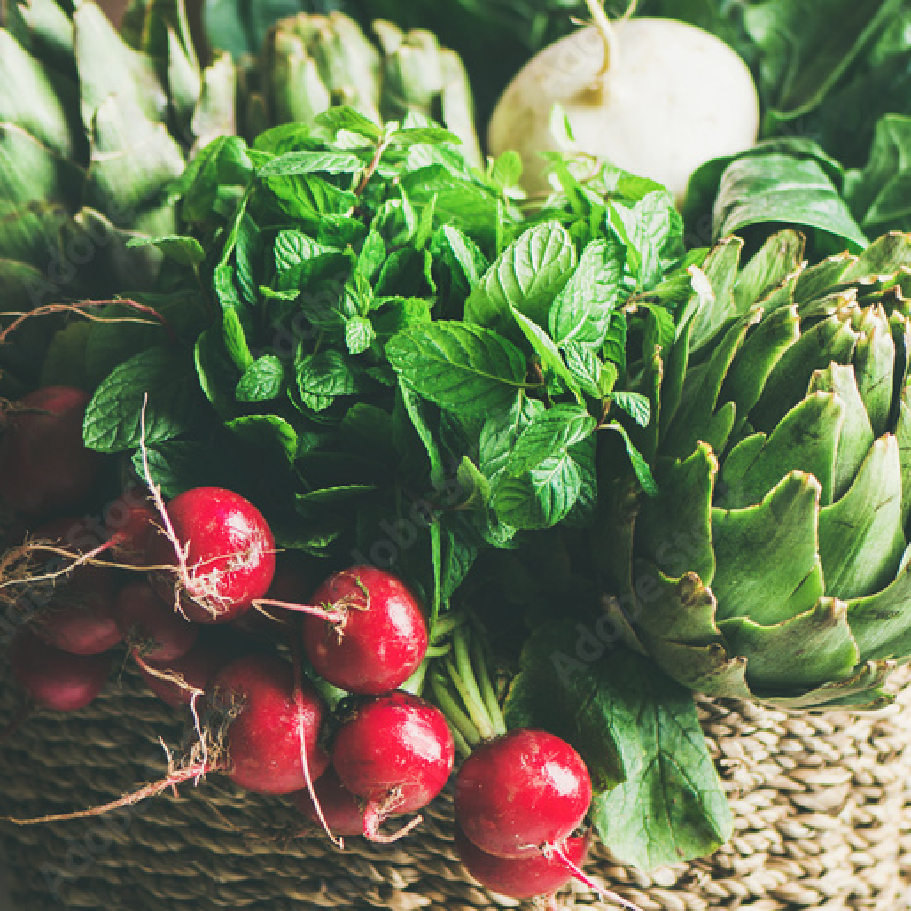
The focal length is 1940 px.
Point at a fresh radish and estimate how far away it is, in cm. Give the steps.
Position in the image: (626, 100)
Edge pixels: (495, 107), (754, 93)
Size in pixels = √((754 − 495)² + (107 − 93)²) = 259 px
Physical size ≈ 6.9 cm
Distance from the camera = focal length × physical size / size in pixels = 1940 × 6.9 / 259 = 51.7 cm
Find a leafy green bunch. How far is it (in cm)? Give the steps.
Position in the image: (381, 339)
Edge pixels: (52, 350), (621, 339)
Size in pixels = √((621 − 52)² + (350 − 339)²) = 569 px
Physical size ≈ 12.7 cm
Distance from the camera = focal length × physical size / size in pixels = 1940 × 12.7 / 569 = 43.3 cm
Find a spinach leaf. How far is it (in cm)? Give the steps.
Position in the image: (626, 745)
Edge pixels: (541, 628), (706, 853)
Size in pixels = √((706 − 541)² + (853 − 628)²) = 279 px
Physical size ≈ 6.3 cm
Distance from the camera = focal length × physical size / size in pixels = 1940 × 6.3 / 279 = 43.8 cm
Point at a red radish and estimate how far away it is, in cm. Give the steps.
Position in the image: (521, 793)
Edge pixels: (459, 819), (587, 764)
Size in pixels = √((587 − 459)² + (819 − 764)²) = 139 px
Physical size ≈ 3.0 cm
Distance from the camera = focal length × physical size / size in pixels = 1940 × 3.0 / 139 = 41.9 cm
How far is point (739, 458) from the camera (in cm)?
42.2
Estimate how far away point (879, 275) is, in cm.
44.3
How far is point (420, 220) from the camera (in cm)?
43.6
